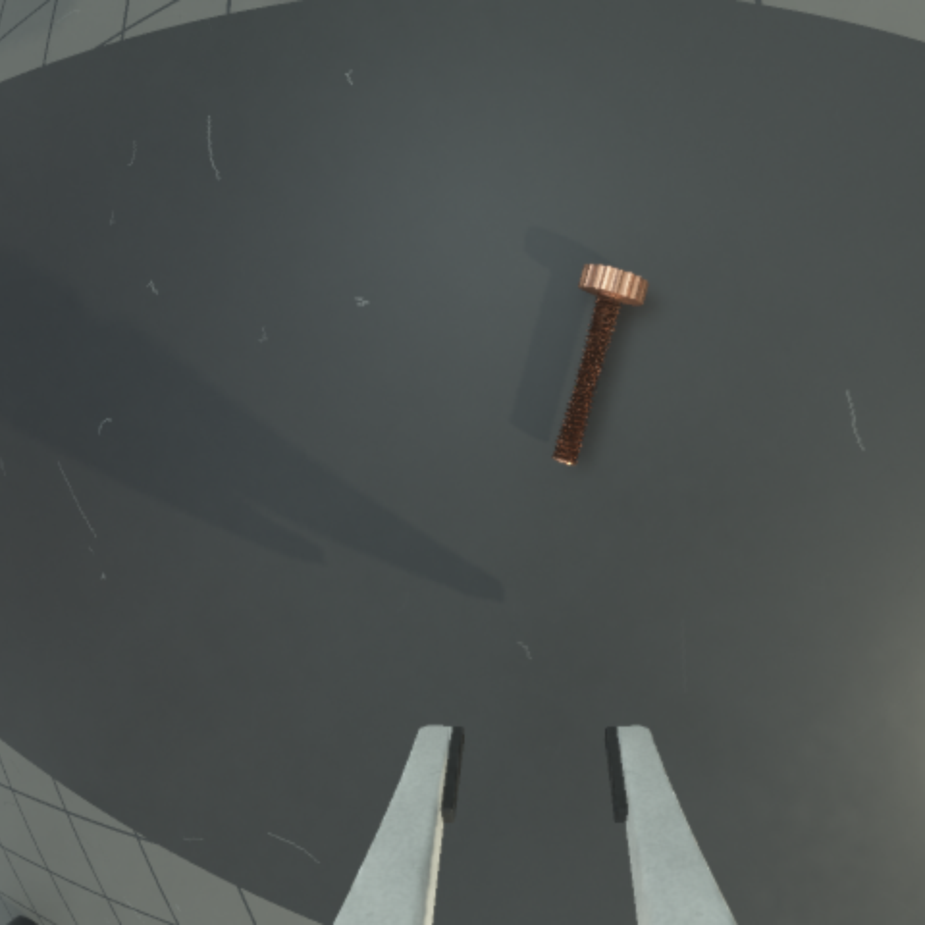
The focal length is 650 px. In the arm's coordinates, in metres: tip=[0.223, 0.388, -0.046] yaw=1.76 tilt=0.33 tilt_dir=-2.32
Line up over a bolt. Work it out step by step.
Bolt: at (609, 297)
Where the gripper would land: (559, 672)
Gap right in the image ≈ 0.011 m
Gap up in the image ≈ 0.086 m
Image right, in the arm's axes = (cos(yaw), sin(yaw)) = (cos(1.76), sin(1.76)) = (-0.188, 0.982)
Image up, in the arm's axes = (-sin(yaw), cos(yaw)) = (-0.982, -0.188)
Move = gap right × image right + gap up × image up = 0.011 × (-0.188, 0.982) + 0.086 × (-0.982, -0.188) = (-0.087, -0.005) m
Target = tip + move = (0.223, 0.388) + (-0.087, -0.005) = (0.136, 0.383) m
Distance to move = √((-0.087)² + (-0.005)²) = 0.087 m
Lined up before the move (within 0.02 m)? 0.087 ≥ 0.02, so no
